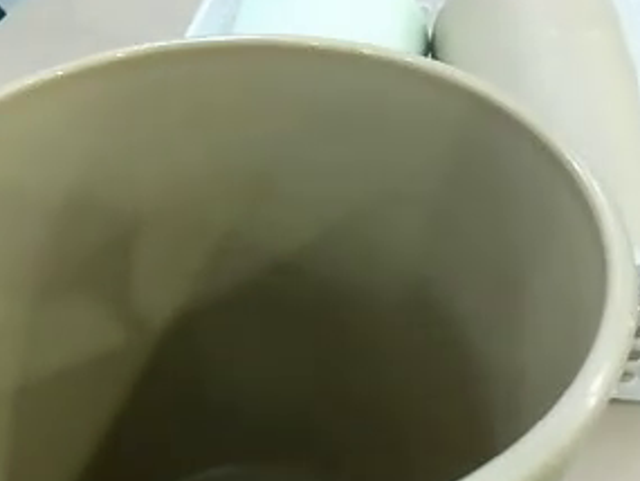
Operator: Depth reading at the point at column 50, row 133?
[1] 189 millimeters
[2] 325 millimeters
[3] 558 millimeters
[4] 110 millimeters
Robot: [4] 110 millimeters
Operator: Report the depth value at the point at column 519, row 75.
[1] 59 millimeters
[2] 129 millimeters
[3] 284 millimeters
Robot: [3] 284 millimeters
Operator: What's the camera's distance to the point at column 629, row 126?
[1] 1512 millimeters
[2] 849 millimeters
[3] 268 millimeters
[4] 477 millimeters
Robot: [3] 268 millimeters
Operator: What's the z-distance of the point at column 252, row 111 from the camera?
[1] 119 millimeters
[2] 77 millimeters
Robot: [1] 119 millimeters
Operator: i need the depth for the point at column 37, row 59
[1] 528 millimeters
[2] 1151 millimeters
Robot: [1] 528 millimeters
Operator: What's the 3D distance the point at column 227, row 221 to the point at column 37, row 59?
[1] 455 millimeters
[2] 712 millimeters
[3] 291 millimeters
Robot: [1] 455 millimeters
